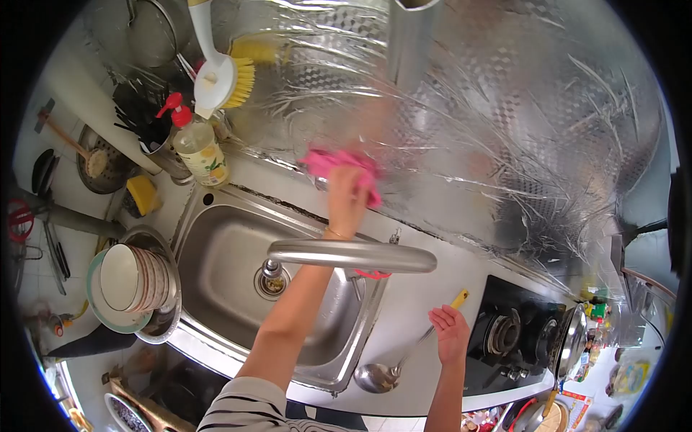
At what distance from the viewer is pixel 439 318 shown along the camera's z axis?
44.3cm

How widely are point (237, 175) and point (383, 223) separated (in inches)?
15.03

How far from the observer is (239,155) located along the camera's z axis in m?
0.484

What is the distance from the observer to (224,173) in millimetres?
432

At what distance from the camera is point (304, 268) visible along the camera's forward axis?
0.376 metres

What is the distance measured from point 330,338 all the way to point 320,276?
0.275 meters

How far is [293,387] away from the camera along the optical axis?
0.410m

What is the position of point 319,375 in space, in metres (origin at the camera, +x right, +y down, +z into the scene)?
(-0.065, 0.368, 0.442)

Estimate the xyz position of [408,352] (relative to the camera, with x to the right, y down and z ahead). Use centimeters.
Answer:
(15.8, 33.1, 48.4)

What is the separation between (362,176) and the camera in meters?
0.366

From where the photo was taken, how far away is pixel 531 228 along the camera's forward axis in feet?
1.064

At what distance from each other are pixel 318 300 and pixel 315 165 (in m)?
0.240

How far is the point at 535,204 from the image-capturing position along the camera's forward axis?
10.11 inches

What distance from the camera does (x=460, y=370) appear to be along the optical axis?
1.139 feet

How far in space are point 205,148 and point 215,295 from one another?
42.4 cm

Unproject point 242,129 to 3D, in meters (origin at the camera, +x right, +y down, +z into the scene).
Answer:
(-0.225, -0.203, 0.412)
